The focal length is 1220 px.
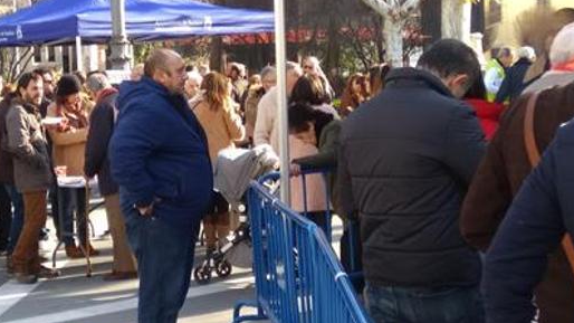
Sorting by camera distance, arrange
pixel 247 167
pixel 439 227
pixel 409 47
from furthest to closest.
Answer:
pixel 409 47 → pixel 247 167 → pixel 439 227

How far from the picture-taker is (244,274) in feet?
35.0

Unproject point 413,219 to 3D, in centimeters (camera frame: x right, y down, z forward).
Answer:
(46, 21, 451)

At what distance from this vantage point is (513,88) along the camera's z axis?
9988mm

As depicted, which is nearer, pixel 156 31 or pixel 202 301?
pixel 202 301

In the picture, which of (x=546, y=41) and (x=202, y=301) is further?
(x=202, y=301)

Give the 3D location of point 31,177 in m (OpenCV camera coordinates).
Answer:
(-2.24, 0.14, 10.65)

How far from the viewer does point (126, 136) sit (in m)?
6.43

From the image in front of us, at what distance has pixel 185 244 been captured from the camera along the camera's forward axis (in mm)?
6584

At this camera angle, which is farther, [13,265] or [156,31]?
[156,31]

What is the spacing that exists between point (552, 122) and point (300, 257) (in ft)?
6.80

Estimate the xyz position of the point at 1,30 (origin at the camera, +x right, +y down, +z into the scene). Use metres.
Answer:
(-3.63, -1.66, 15.40)

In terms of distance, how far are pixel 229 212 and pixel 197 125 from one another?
3952 millimetres

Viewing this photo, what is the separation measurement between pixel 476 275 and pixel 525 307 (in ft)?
5.33

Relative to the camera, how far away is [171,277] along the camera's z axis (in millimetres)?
6525

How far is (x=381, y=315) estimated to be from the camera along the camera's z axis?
4.67 meters

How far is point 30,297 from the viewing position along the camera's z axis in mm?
10018

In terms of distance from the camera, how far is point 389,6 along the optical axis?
27983mm

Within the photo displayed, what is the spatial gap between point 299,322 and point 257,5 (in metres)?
44.1

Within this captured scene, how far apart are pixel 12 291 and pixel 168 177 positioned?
4.37 m

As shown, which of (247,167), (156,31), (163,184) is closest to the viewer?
(163,184)

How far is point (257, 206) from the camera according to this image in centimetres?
704

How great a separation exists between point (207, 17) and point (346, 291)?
38.5 ft
